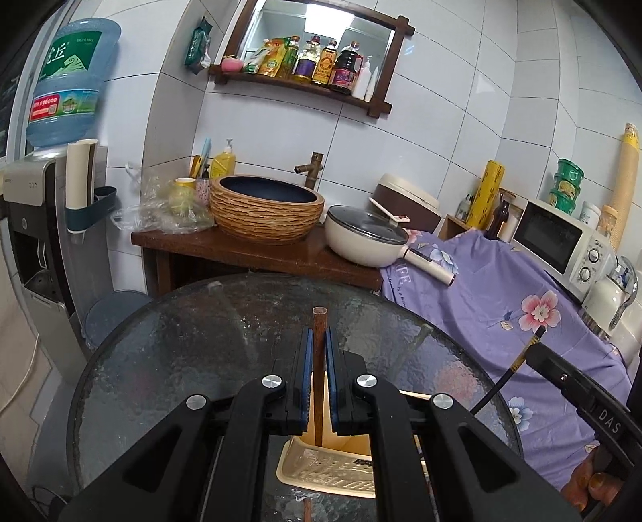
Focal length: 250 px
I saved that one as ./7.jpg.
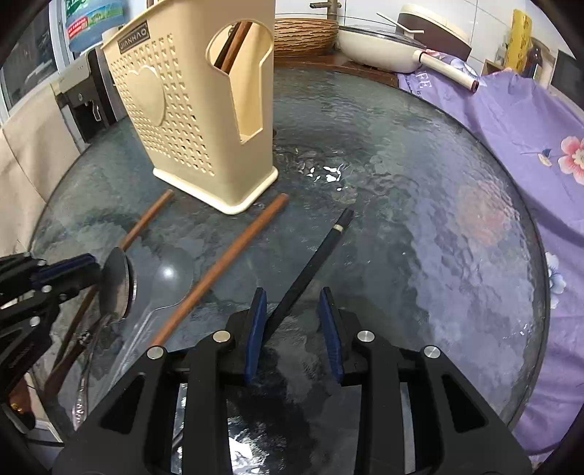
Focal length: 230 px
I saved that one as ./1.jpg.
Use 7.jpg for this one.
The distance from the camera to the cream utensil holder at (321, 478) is 17 centimeters.
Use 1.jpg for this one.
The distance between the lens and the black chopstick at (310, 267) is 15 centimeters.
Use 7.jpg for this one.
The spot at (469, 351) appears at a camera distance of 61 centimeters.
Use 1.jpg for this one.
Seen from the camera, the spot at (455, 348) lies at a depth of 11 centimeters.
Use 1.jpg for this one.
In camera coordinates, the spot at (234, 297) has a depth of 14 centimeters.
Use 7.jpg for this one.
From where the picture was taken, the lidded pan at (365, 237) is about 69 centimeters away.
